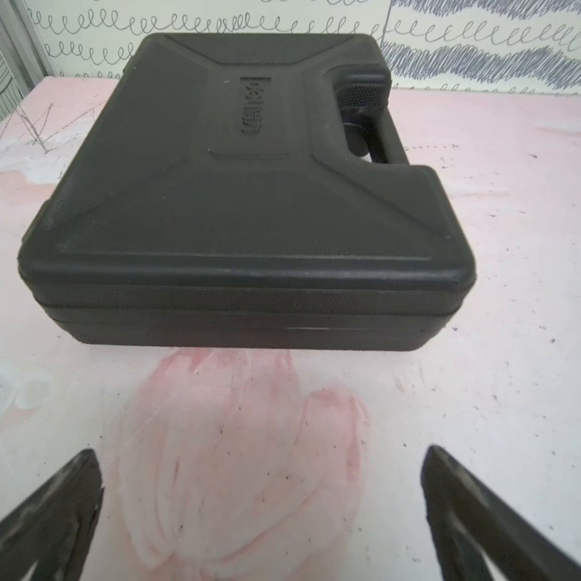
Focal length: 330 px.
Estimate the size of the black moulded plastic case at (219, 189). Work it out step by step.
True span ≈ 17.3 cm
Endpoints: (57, 187), (444, 193)
Span in the image = sqrt((444 - 57)^2 + (193 - 187)^2) = 387 px
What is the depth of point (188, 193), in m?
0.143
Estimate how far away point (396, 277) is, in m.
0.123
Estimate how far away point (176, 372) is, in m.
0.166
